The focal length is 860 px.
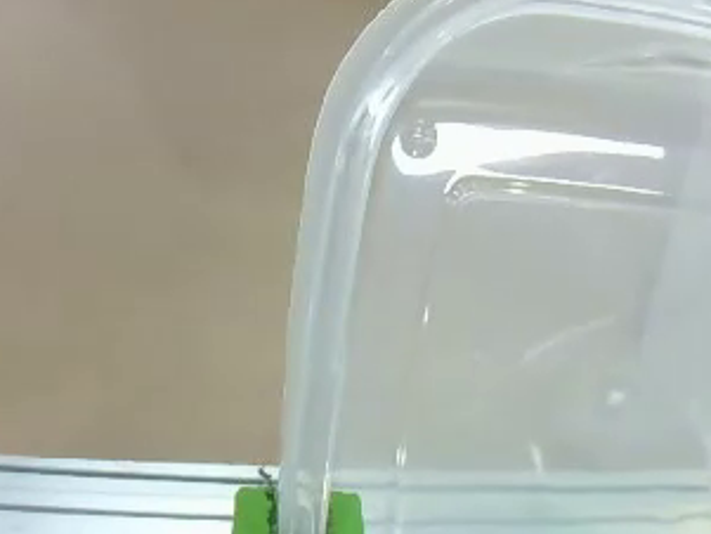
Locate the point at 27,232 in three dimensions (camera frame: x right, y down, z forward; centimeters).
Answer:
(-13.0, -1.5, 32.4)

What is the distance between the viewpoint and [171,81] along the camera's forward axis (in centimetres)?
33.5

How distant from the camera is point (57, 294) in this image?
0.336 metres

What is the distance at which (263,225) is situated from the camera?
1.205ft

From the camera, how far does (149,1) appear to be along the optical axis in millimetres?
323

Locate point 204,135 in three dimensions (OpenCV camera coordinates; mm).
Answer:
(-61, -55, 346)

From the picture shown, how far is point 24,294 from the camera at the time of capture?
32.9 cm

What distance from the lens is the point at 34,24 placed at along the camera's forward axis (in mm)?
305

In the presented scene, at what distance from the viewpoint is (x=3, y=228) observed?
31.9 centimetres

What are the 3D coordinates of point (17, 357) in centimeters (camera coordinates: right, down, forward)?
(-14.0, 3.7, 33.4)

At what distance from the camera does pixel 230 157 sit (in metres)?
0.353

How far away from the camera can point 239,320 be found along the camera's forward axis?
0.375 meters
